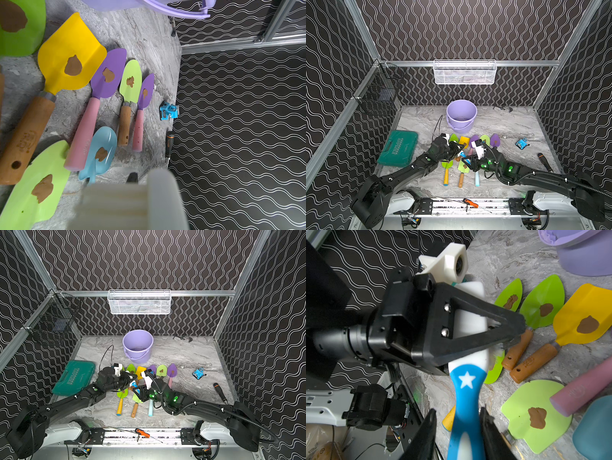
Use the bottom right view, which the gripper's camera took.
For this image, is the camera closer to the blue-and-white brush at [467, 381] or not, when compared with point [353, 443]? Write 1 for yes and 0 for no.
1
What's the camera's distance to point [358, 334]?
about 4.4 inches
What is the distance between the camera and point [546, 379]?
about 8.4 inches
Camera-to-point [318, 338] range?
about 5.0 inches
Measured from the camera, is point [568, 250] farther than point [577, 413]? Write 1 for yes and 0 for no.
1
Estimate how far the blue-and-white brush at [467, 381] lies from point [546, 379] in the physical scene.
about 7.4 inches
